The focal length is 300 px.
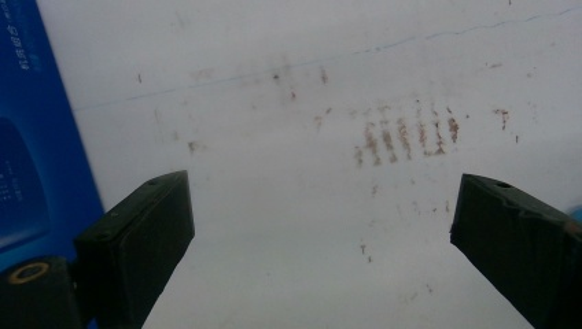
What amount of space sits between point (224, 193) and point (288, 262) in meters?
0.07

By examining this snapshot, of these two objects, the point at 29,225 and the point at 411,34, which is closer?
the point at 29,225

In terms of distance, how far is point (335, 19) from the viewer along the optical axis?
0.632 ft

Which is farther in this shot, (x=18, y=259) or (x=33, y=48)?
(x=33, y=48)

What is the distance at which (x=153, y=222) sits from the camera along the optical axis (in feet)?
0.24

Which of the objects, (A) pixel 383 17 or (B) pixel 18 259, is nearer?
(B) pixel 18 259

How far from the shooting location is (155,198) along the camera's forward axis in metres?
0.08

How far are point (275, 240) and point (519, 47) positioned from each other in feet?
0.69

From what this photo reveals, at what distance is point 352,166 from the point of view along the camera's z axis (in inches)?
8.21

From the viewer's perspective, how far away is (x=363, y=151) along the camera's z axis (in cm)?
20.6

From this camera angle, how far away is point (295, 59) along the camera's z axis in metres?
0.20

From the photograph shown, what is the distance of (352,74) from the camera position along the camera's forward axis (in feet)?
0.65

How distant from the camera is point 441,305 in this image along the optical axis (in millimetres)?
225

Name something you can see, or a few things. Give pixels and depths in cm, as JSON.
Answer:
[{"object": "blue box wall", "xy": [35, 150], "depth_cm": 17.4}]

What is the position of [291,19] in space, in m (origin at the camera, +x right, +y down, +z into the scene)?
(0.000, -0.095, 0.194)

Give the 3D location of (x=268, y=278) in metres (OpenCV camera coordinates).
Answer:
(-0.018, 0.087, 0.226)

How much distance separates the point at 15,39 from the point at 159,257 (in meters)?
0.19

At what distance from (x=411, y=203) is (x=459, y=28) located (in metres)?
0.12
